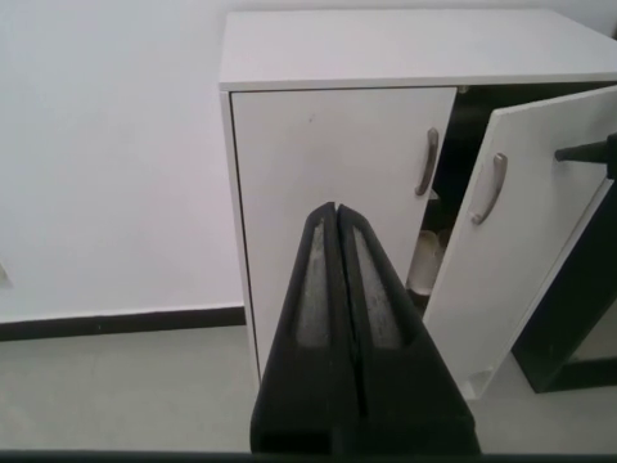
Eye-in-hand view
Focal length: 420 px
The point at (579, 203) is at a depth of 636 millimetres.
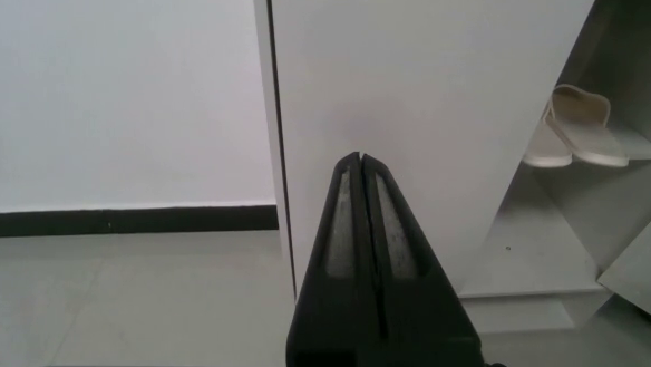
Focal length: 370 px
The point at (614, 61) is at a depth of 572 millimetres.
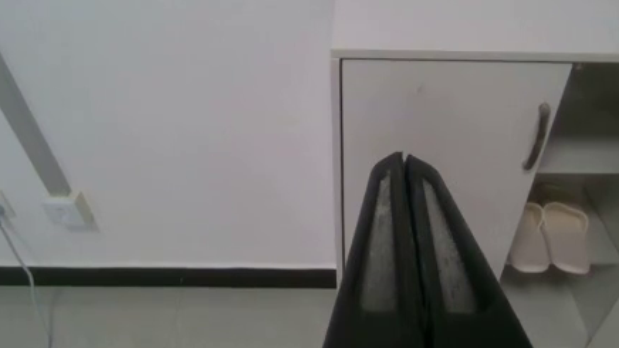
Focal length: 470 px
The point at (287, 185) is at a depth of 1027 millimetres.
